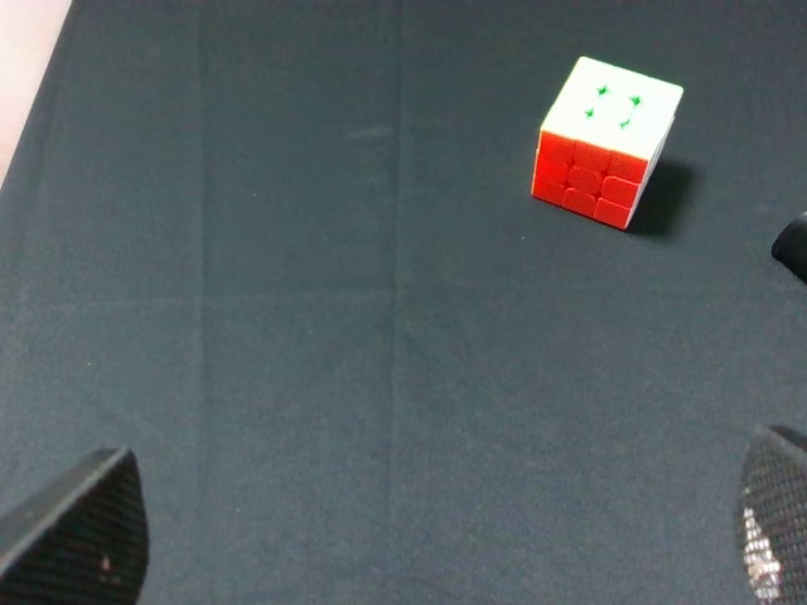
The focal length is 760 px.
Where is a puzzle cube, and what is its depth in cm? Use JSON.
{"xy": [607, 125], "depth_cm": 39.6}
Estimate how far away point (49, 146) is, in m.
0.491
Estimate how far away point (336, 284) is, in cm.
43.1
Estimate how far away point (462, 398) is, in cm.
39.3
